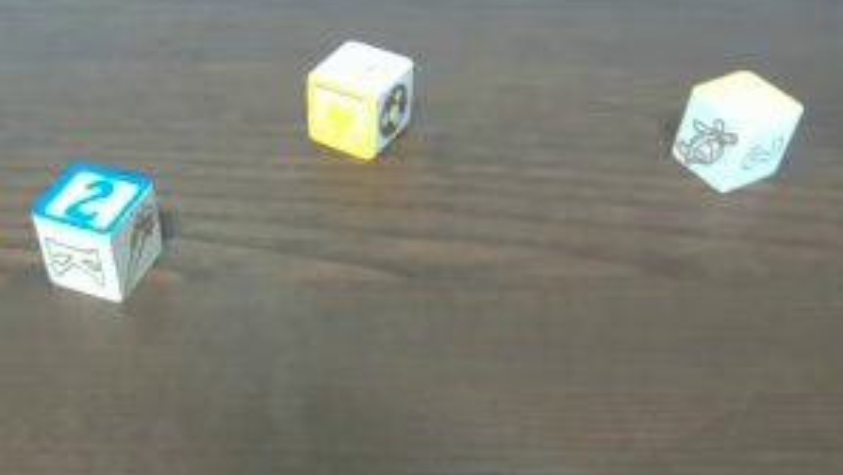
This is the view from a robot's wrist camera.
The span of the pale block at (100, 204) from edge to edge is 4 cm.
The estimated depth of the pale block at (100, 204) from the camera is 29 cm.
